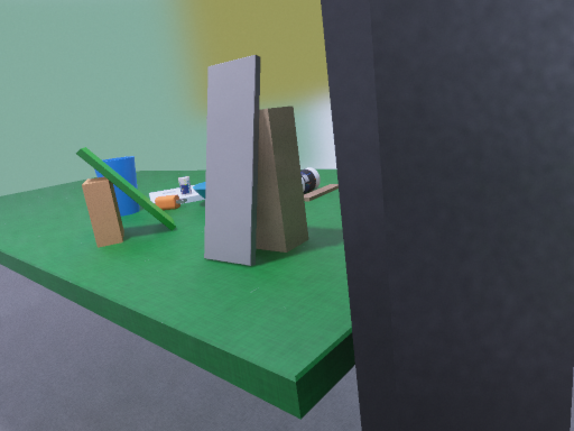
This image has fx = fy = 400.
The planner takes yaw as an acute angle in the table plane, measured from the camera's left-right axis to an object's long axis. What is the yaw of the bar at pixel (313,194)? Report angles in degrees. 53°
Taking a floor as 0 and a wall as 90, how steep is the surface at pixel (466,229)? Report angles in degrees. 90°
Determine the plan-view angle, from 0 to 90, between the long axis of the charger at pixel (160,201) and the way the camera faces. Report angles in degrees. 81°
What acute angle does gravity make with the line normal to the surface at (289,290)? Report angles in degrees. 0°
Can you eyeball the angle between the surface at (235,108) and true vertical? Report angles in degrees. 15°
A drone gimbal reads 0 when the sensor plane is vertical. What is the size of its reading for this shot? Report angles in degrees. 14°
